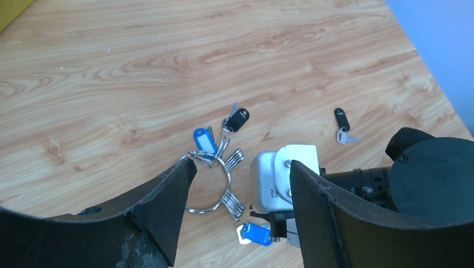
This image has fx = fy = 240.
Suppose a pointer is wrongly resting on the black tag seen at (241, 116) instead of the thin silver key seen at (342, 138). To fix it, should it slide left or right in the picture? Right.
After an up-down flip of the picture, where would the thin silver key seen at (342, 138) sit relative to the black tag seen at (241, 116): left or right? Right.
